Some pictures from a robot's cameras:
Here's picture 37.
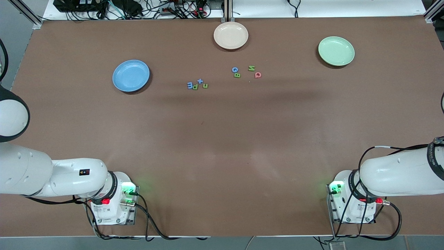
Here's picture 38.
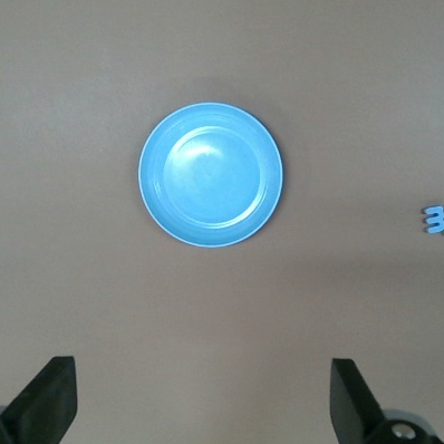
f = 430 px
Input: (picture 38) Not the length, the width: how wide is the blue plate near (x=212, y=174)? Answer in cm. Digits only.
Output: 20.3
